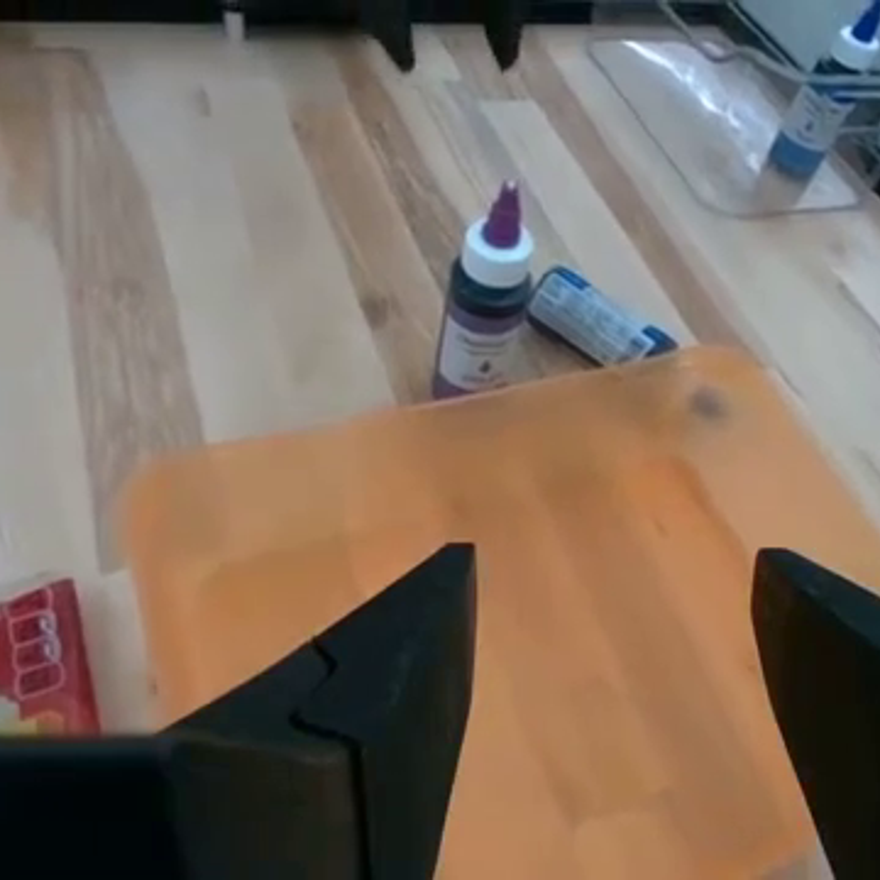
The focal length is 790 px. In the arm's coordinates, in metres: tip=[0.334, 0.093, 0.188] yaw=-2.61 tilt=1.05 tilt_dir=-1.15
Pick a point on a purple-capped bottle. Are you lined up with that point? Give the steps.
Purple-capped bottle: pixel (485, 299)
Where the gripper would land if lowered straight down: (459, 873)
Gap right in the image ≈ -0.012 m (measured in the arm's xy plane; from this camera angle, the point appears right of the landing spot)
Gap up in the image ≈ 0.196 m
Image right, in the arm's axes = (cos(yaw), sin(yaw)) = (cos(-2.61), sin(-2.61)) = (-0.862, -0.507)
Image up, in the arm's axes = (-sin(yaw), cos(yaw)) = (0.507, -0.862)
Move = gap right × image right + gap up × image up = -0.012 × (-0.862, -0.507) + 0.196 × (0.507, -0.862) = (0.110, -0.163) m
Target = tip + move = (0.334, 0.093) + (0.110, -0.163) = (0.444, -0.070) m
Length of the move = √(0.110² + (-0.163)²) = 0.197 m
Lined up (within 0.02 m)? 0.197 ≥ 0.02, so no
